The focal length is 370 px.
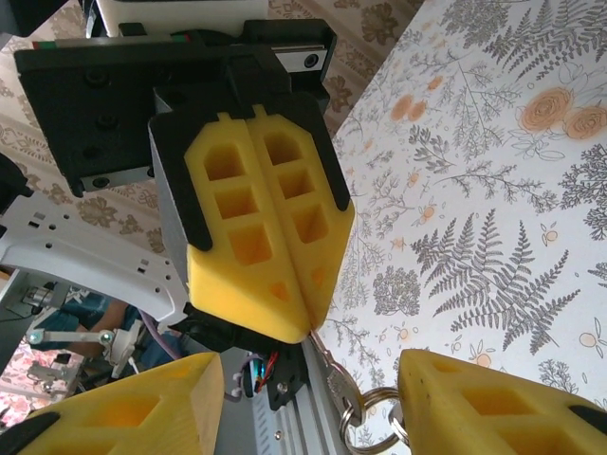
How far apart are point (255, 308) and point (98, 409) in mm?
42

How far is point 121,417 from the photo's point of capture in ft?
0.234

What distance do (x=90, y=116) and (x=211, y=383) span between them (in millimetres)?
81

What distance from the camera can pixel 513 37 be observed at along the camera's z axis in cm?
37.0

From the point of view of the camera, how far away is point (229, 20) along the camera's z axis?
12.5 cm

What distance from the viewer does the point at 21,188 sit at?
34.0cm

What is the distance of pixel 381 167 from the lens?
1.567 ft

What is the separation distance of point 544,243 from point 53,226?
420 mm

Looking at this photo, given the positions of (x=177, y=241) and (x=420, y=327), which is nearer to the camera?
(x=177, y=241)

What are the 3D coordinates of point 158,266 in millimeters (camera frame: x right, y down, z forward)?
(-164, 44, 411)

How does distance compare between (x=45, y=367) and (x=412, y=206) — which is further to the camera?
(x=45, y=367)

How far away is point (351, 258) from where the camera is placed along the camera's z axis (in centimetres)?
45.1

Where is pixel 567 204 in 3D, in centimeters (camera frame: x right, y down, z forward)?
(18.2, -1.6, 25.5)

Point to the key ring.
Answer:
(361, 409)

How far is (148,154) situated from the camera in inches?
5.11

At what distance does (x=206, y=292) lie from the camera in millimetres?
102

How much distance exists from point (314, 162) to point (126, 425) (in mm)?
79

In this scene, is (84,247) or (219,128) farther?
(84,247)
